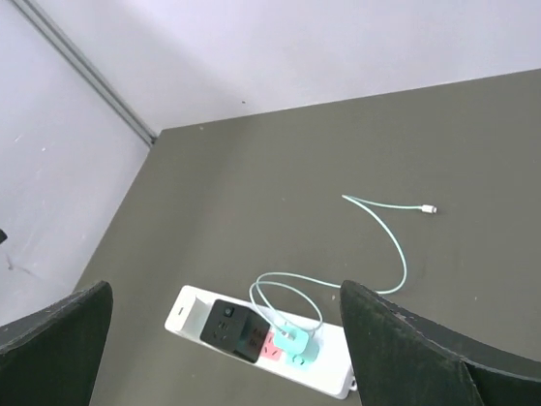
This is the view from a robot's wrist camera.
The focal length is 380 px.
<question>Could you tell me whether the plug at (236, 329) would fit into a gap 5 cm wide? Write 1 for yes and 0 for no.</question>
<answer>0</answer>
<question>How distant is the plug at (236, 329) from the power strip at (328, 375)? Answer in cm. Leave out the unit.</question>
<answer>12.0</answer>
